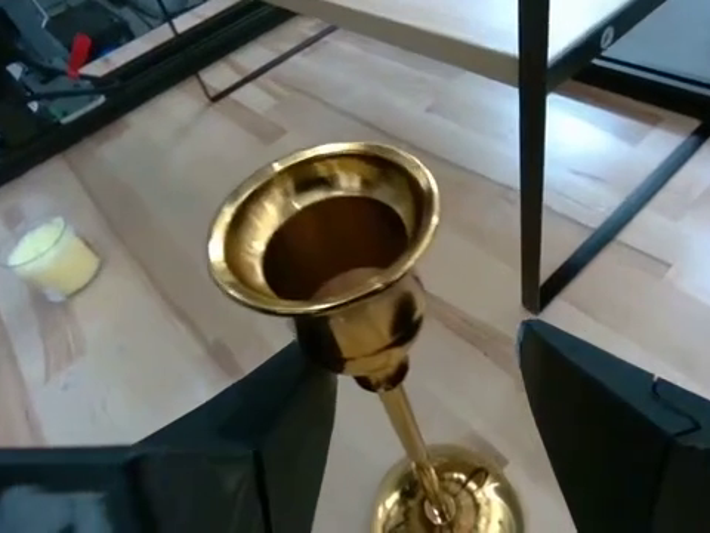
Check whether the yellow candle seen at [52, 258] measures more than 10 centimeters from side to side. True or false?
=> False.
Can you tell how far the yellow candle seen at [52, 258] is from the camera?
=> 332 millimeters.
